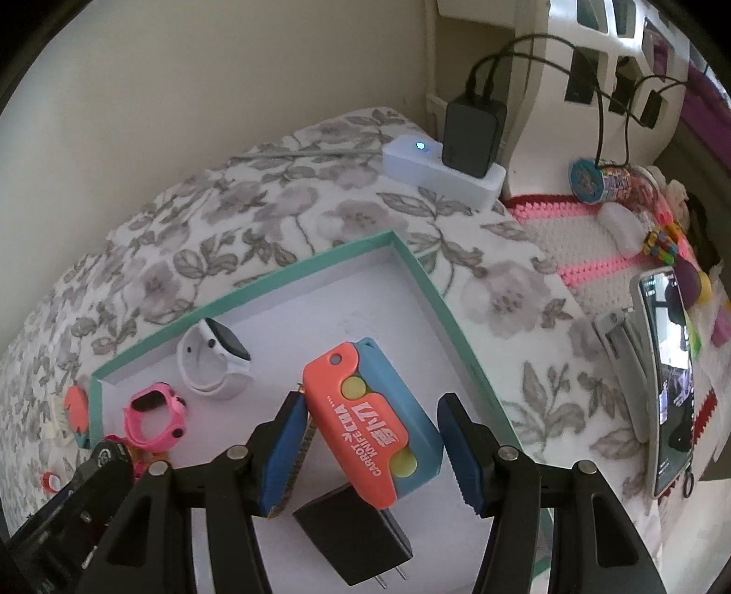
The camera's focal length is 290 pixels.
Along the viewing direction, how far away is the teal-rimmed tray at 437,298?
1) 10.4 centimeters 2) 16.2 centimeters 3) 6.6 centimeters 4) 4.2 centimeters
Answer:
2) 16.2 centimeters
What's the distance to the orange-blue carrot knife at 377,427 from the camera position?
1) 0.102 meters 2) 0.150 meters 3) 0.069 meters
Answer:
1) 0.102 meters
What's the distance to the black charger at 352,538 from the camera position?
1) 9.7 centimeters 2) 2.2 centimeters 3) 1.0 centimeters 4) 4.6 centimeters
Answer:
1) 9.7 centimeters
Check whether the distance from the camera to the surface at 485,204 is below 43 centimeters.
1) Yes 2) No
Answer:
1) Yes
